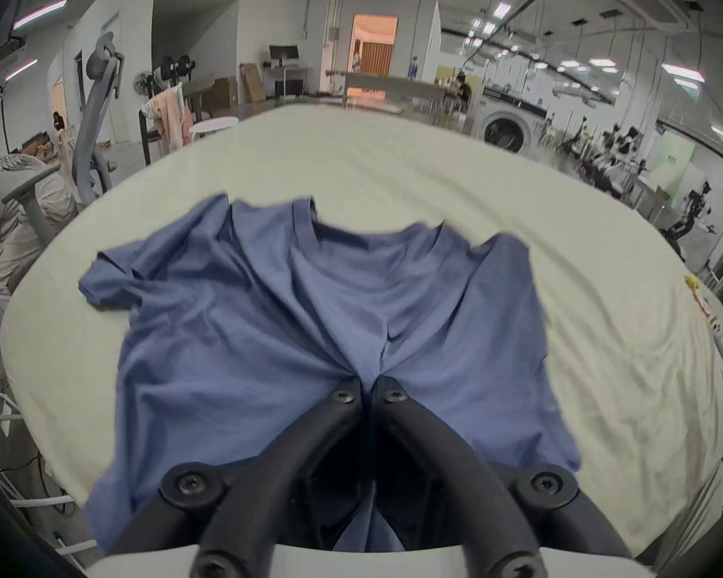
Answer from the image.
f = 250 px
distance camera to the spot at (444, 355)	180 millimeters
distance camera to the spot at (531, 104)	1321 millimeters
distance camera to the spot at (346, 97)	1677 millimeters
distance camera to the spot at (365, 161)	427 millimeters
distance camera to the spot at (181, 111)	1104 millimeters
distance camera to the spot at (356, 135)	551 millimeters
